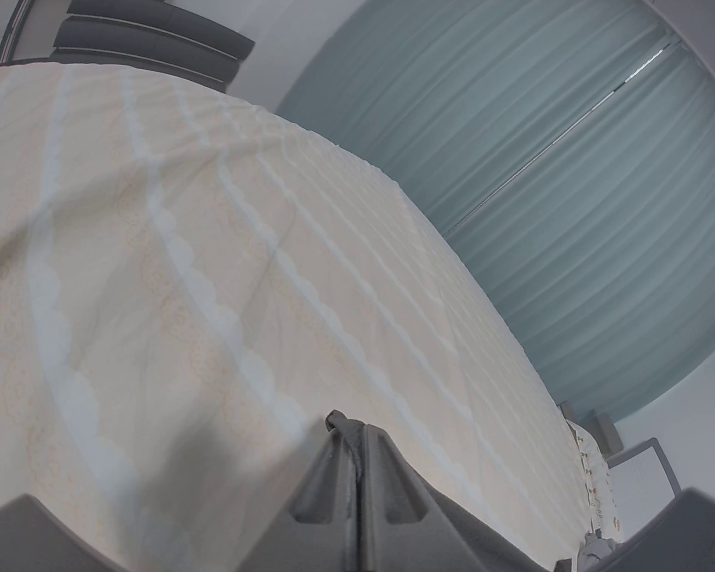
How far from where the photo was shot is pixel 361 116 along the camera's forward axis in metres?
1.377

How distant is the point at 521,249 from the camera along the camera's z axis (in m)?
1.106

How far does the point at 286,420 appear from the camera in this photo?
0.104 m

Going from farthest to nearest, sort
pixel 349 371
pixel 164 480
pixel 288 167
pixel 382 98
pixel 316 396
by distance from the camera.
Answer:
pixel 382 98
pixel 288 167
pixel 349 371
pixel 316 396
pixel 164 480

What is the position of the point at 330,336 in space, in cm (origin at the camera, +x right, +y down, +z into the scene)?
(-1.9, 3.6, 16.5)

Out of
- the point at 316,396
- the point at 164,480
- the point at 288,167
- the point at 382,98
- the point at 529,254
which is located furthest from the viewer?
the point at 382,98

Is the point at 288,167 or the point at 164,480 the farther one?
the point at 288,167

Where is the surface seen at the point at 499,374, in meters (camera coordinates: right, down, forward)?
(0.274, 0.167, 0.400)

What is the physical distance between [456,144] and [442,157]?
10.5 centimetres

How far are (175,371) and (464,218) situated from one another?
137.6cm

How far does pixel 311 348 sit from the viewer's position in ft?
0.480

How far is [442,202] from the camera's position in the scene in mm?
1256

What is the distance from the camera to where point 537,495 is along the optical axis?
229 millimetres

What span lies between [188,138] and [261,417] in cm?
26.4

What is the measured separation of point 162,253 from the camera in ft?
0.367

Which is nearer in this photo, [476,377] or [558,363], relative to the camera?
[476,377]

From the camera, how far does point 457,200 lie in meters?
1.215

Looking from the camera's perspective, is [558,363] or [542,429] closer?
[542,429]

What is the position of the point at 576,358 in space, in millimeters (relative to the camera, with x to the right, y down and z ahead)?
(1278, 395, 1050)

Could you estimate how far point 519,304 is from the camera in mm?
1157

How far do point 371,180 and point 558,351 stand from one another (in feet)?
4.485

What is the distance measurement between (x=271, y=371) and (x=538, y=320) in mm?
1458

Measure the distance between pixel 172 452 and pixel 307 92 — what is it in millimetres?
2122
